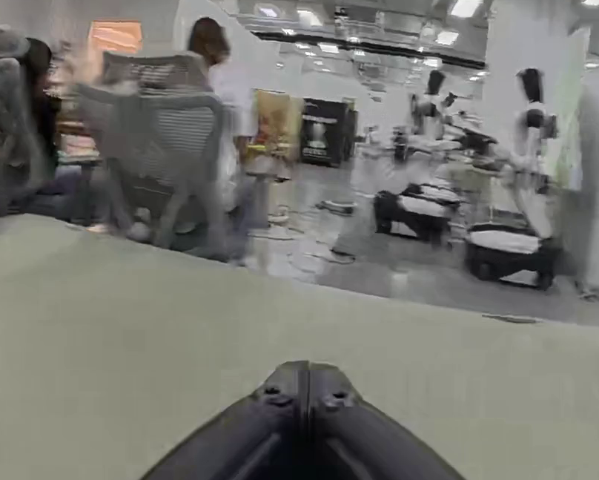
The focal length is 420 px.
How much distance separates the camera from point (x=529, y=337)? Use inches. Looks like 35.8 in.
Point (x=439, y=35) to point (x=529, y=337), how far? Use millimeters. It comes to 7277 mm.
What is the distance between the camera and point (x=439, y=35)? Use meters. I'd estimate 6.729 m.
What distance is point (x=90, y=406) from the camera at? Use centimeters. I'd say 52.5 cm.
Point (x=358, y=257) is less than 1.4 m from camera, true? no
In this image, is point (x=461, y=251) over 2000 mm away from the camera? yes
